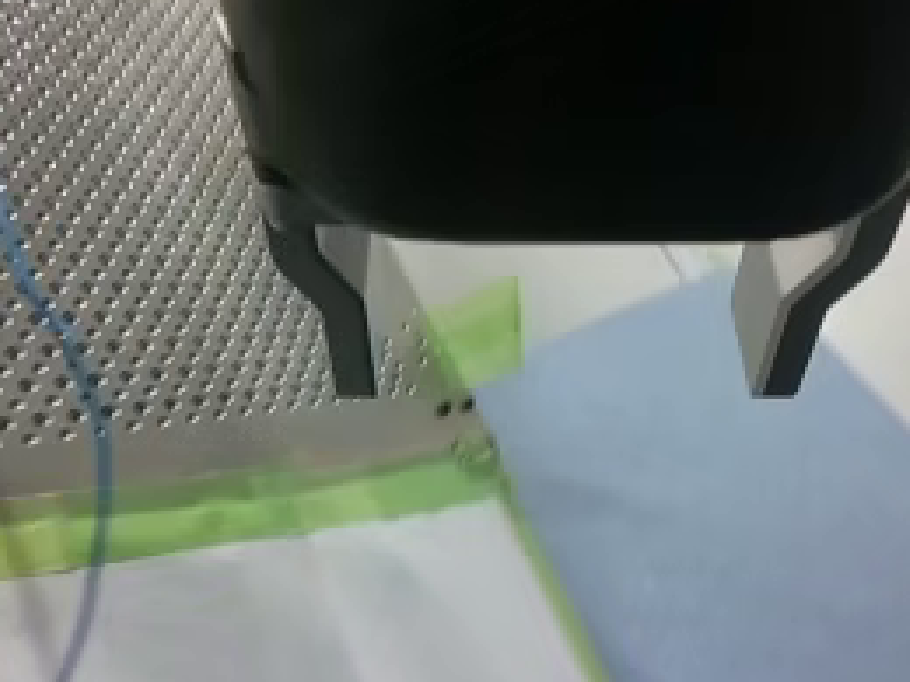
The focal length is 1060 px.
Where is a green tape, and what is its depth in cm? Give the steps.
Position in the image: (470, 327)
Edge pixels: (440, 353), (518, 322)
Span in the image = √((518 - 440)² + (353 - 322)²) = 84 px
True span ≈ 6.7 cm
Distance = focal length × true span / span in the image = 1060 × 6.7 / 84 = 84.5 cm
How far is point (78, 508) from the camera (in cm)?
52.8
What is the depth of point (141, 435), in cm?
58.0
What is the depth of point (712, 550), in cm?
95.2
